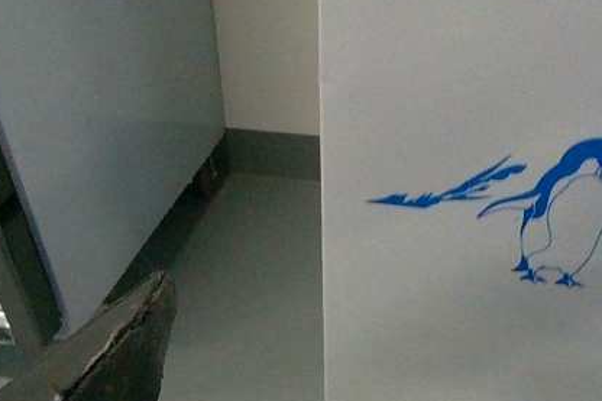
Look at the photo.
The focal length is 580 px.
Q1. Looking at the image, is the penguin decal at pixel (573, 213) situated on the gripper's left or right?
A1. Right.

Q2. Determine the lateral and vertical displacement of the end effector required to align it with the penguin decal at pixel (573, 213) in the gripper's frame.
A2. Right by 14.9 centimeters; down by 15.4 centimeters.

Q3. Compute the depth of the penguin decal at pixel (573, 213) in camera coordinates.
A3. 40.1 centimeters.

